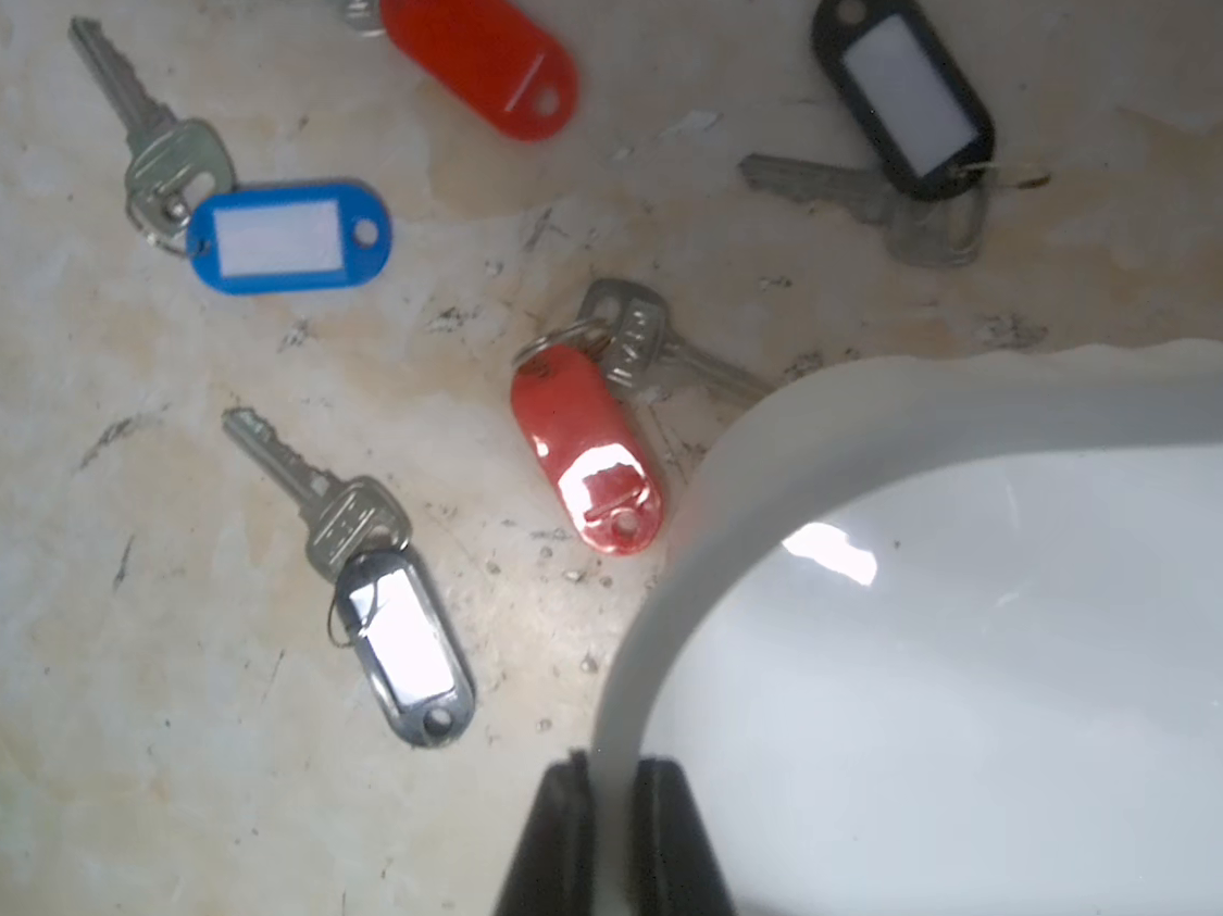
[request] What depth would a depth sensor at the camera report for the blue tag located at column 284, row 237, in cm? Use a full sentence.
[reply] From the lens, the blue tag located at column 284, row 237 is about 16.9 centimeters away.
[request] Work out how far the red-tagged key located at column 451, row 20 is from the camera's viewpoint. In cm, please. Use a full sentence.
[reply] The distance between the lens and the red-tagged key located at column 451, row 20 is 15.9 centimeters.
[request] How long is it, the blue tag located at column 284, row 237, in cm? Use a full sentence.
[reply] Along its longest axis, the blue tag located at column 284, row 237 measures 4.9 centimeters.
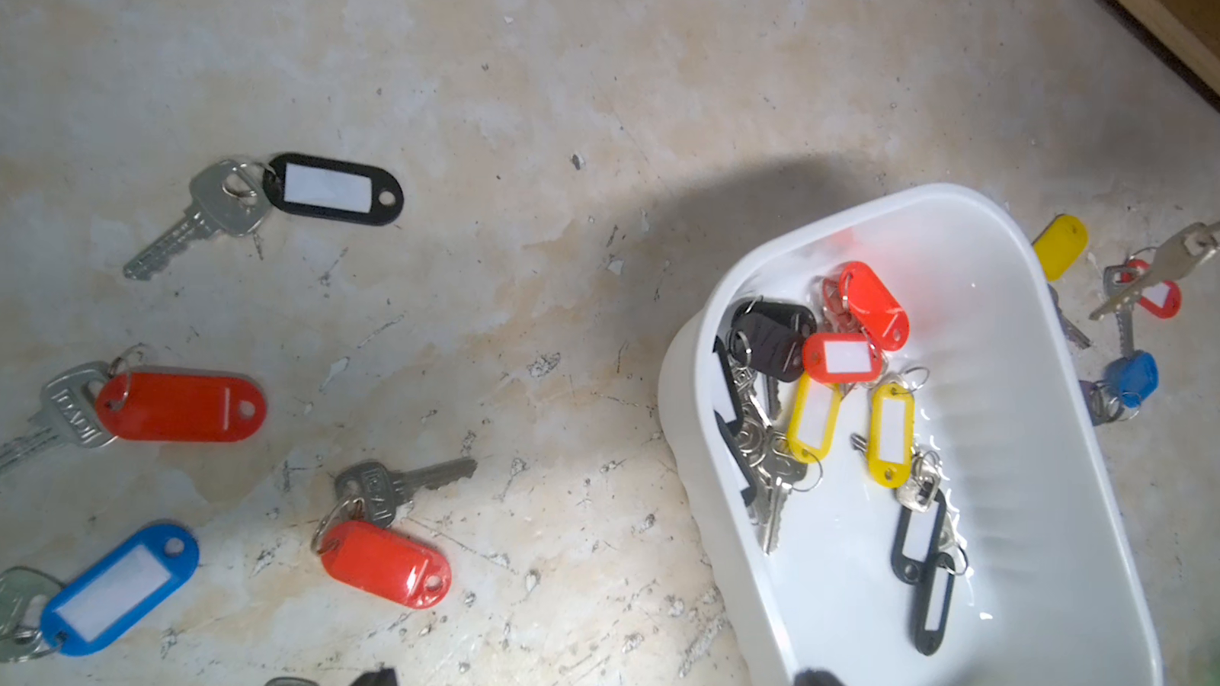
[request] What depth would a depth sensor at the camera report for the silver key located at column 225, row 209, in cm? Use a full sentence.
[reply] From the lens, the silver key located at column 225, row 209 is about 18.8 centimeters away.
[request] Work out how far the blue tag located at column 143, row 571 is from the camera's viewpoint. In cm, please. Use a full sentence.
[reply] The distance between the lens and the blue tag located at column 143, row 571 is 17.4 centimeters.
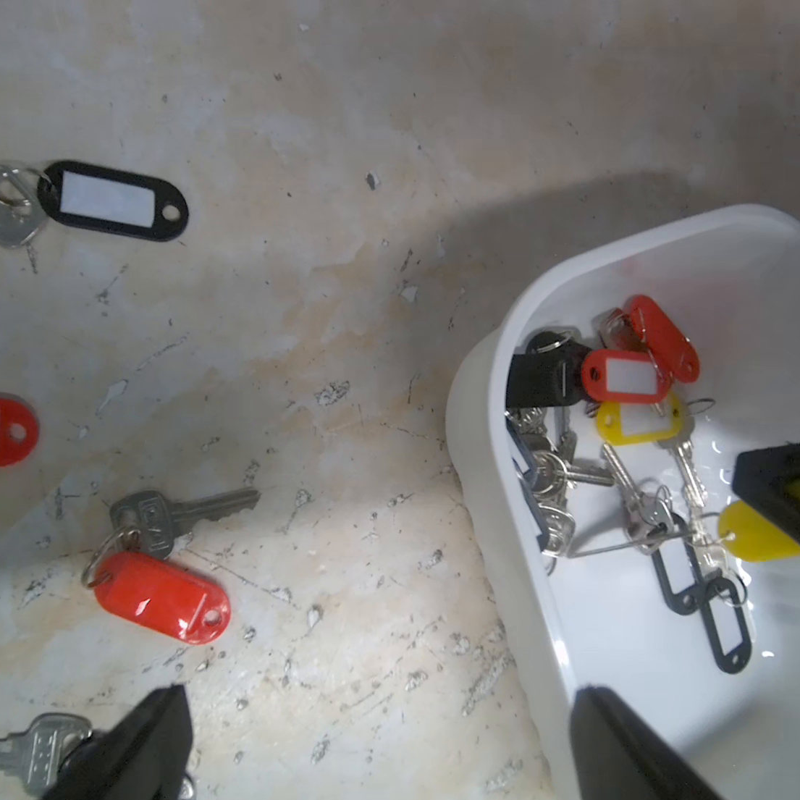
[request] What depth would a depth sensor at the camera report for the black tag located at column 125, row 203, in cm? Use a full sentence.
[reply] From the lens, the black tag located at column 125, row 203 is about 17.7 centimeters away.
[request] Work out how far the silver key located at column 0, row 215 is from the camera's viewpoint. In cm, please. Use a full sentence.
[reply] The distance between the lens and the silver key located at column 0, row 215 is 16.8 centimeters.
